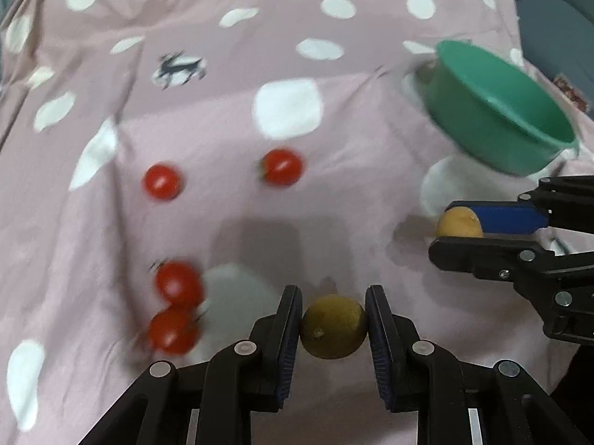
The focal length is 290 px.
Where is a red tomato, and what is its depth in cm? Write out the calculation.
Position in the image: (283, 166)
Edges: (261, 167), (304, 167)
Apparent size = 304 - 261 = 43 px
Real size ≈ 3.1 cm
Depth = focal length * real size / apparent size = 290 * 3.1 / 43 = 20.9 cm
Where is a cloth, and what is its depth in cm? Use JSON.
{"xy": [200, 54], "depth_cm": 31.1}
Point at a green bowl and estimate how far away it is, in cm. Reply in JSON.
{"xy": [496, 113], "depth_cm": 22.1}
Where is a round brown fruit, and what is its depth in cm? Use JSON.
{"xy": [335, 324], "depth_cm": 10.1}
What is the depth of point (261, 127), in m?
0.24
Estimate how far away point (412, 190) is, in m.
0.23
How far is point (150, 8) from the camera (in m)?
0.32
